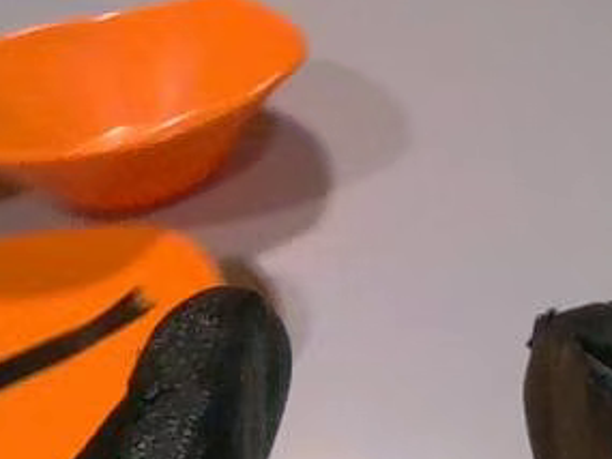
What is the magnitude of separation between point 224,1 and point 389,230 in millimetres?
175

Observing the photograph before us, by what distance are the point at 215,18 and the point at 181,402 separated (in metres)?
0.417

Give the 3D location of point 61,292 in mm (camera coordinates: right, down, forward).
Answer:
(-93, 24, 336)

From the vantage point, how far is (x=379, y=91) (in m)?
0.478

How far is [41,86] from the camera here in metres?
0.457

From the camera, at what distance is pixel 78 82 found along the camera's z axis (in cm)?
46.5

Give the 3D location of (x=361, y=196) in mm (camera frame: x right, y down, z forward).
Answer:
(25, -15, 389)

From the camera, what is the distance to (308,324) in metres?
0.316

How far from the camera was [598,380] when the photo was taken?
2.99 inches

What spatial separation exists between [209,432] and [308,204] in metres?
0.323

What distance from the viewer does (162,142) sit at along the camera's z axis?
0.339m

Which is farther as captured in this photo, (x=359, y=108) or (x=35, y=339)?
(x=359, y=108)

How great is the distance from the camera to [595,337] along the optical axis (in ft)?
0.259

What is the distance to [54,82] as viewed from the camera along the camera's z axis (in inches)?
18.16

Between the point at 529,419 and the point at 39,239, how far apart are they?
11.71 inches

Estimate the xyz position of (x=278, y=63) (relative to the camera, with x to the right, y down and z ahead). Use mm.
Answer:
(-13, -77, 410)

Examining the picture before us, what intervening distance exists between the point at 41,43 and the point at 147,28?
55 mm

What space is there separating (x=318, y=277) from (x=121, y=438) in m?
0.274

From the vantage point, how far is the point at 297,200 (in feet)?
1.290
